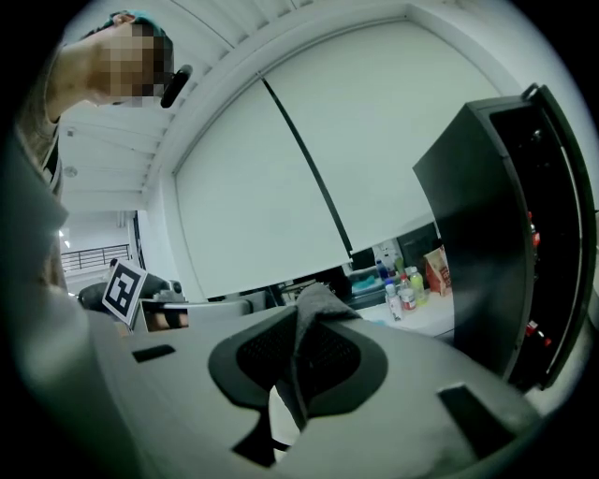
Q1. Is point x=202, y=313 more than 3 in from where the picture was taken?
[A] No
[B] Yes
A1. B

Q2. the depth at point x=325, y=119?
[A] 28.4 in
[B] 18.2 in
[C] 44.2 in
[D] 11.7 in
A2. A

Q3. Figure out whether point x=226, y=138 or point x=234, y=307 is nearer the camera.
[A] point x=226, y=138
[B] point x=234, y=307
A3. B

